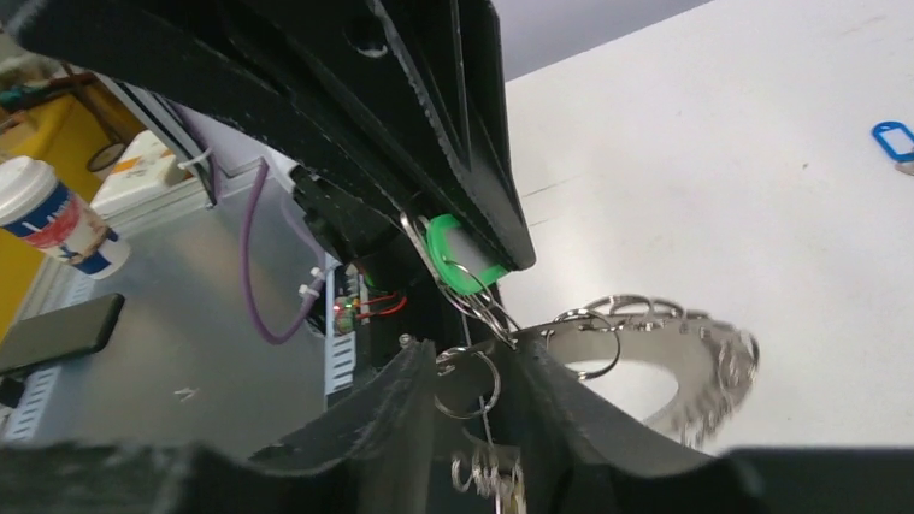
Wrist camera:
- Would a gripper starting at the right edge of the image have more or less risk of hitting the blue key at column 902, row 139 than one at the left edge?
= more
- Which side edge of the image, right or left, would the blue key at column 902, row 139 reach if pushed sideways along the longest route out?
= left
